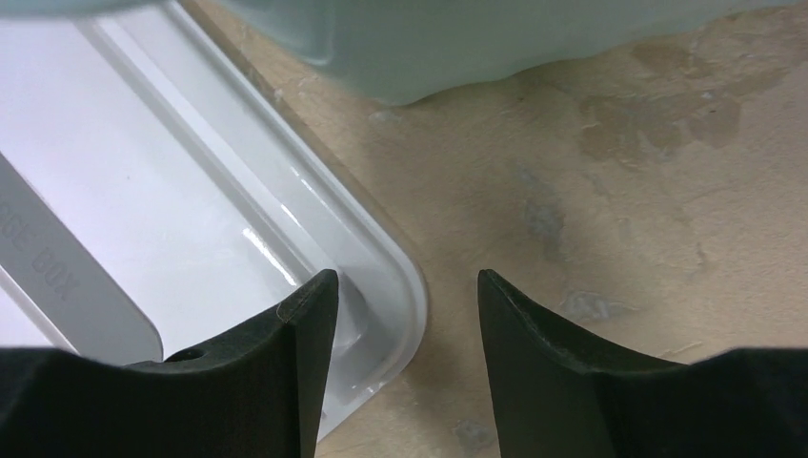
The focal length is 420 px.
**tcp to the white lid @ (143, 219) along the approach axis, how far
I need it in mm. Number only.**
24

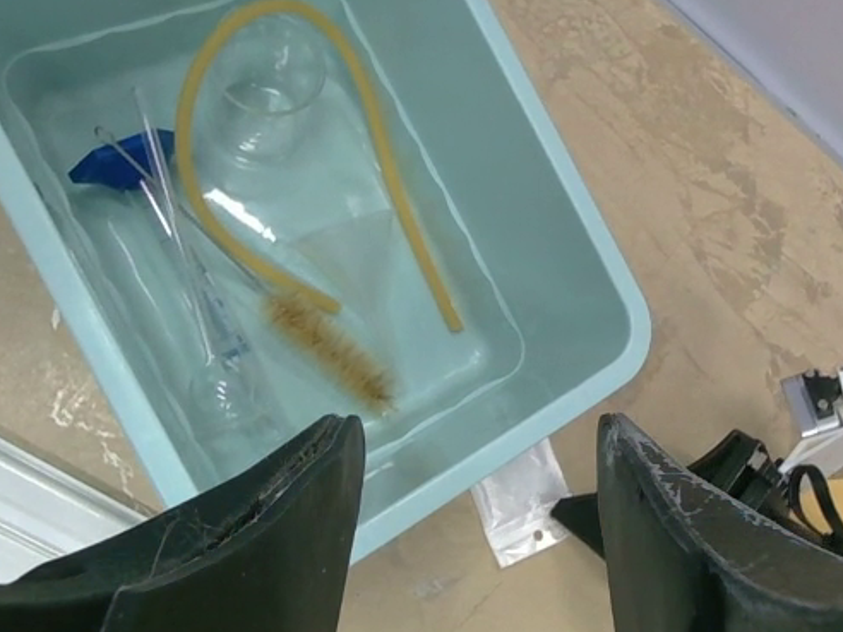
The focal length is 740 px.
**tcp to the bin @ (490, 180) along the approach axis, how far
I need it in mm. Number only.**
228

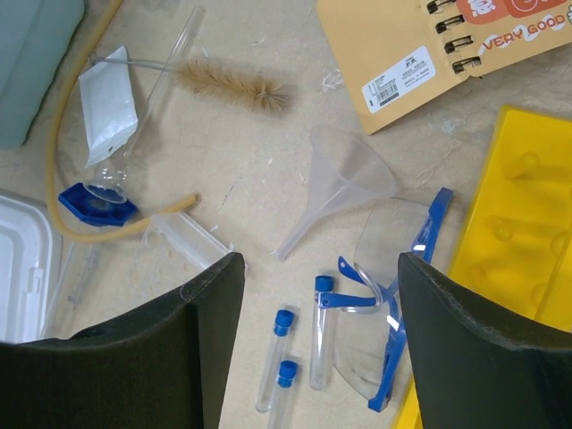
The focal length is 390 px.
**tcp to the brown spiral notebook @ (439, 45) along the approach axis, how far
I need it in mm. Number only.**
137

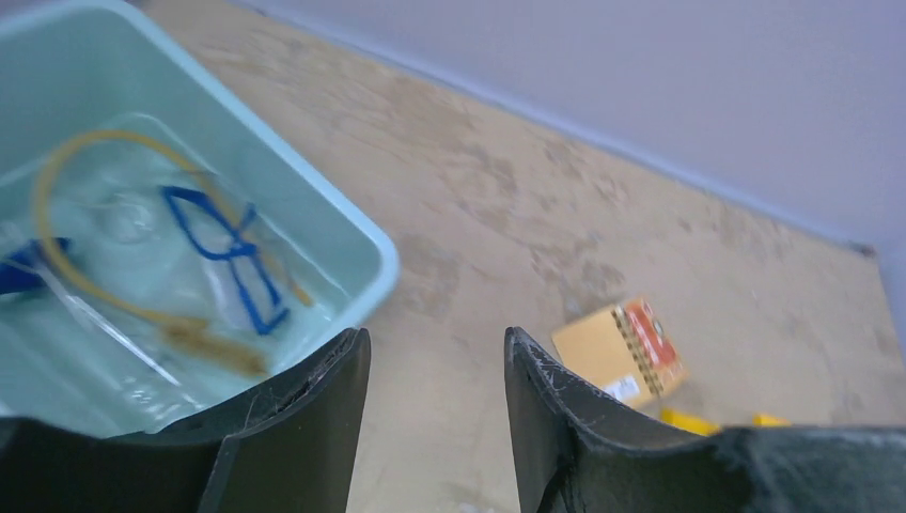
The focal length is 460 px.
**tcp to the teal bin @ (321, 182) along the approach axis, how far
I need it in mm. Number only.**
168

